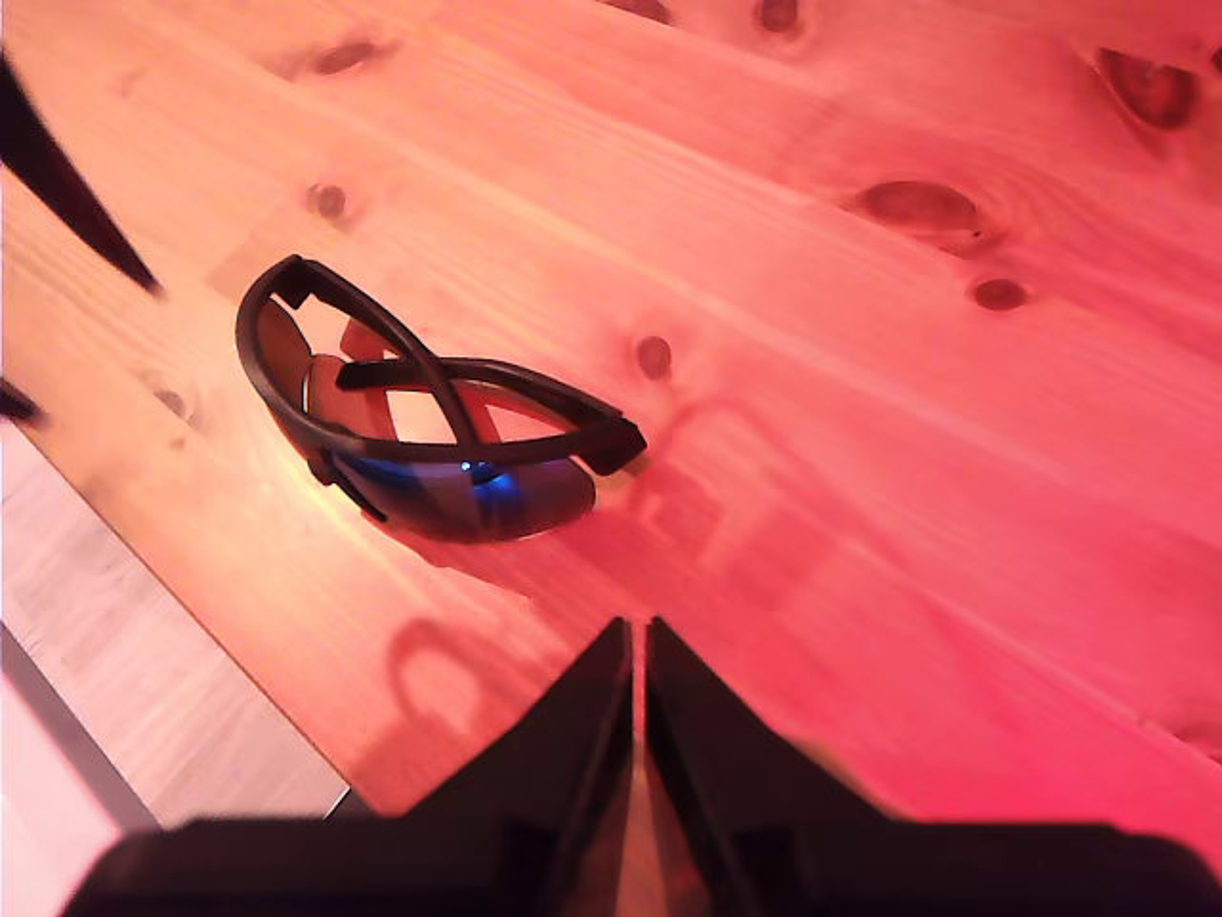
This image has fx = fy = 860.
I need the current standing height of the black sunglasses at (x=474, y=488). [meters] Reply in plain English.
It stands 0.047m high.
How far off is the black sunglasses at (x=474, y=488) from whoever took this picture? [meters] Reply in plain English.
0.230m from the camera.
